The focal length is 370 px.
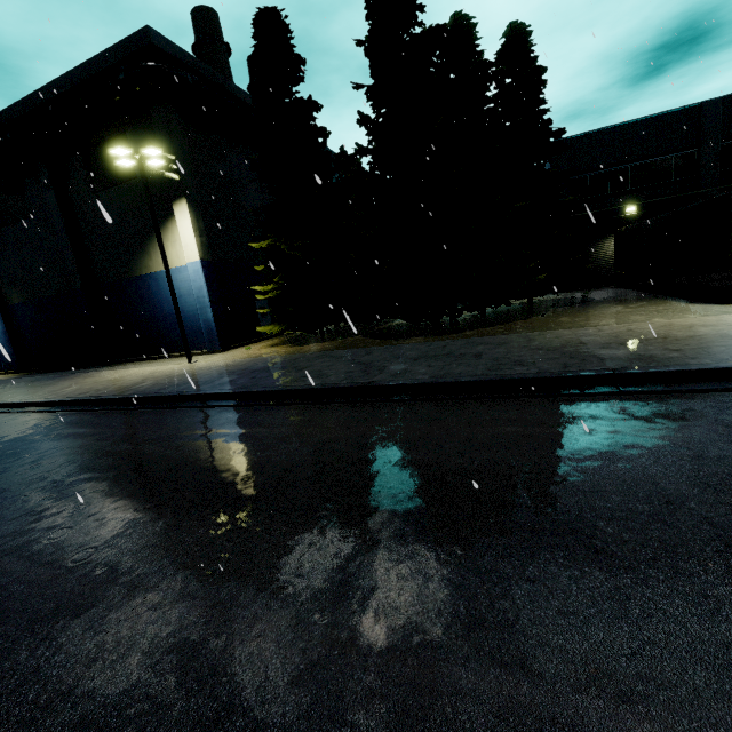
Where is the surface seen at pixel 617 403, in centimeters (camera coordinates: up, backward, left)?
(-60, -588, -403)

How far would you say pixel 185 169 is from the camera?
19641mm

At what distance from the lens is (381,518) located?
386 cm

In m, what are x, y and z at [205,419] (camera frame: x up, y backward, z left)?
(-1.24, -8.55, 3.76)

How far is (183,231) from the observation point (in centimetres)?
2002

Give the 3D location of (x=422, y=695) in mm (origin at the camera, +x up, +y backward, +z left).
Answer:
(-1933, -2145, -332)

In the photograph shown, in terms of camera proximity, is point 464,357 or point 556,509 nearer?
point 556,509

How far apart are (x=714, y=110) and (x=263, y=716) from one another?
110 feet

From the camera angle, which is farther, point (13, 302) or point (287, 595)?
point (13, 302)

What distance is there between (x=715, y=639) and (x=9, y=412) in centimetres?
1829

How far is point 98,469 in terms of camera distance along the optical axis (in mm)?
6449

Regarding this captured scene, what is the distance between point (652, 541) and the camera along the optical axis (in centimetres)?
301

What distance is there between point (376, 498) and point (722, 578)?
2.91 metres

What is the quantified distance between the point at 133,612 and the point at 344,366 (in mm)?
8124

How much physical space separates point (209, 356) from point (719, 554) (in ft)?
69.6

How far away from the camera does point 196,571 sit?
11.5 feet

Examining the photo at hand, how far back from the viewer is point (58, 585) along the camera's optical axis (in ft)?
11.8

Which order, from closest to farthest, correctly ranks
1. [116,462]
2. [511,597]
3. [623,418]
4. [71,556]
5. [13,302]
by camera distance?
1. [511,597]
2. [71,556]
3. [623,418]
4. [116,462]
5. [13,302]

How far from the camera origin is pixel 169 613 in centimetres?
304

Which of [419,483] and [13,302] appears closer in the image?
[419,483]

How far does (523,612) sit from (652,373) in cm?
554

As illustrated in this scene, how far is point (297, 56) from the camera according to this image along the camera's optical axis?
18.3 metres

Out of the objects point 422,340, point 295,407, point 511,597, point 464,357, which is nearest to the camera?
point 511,597
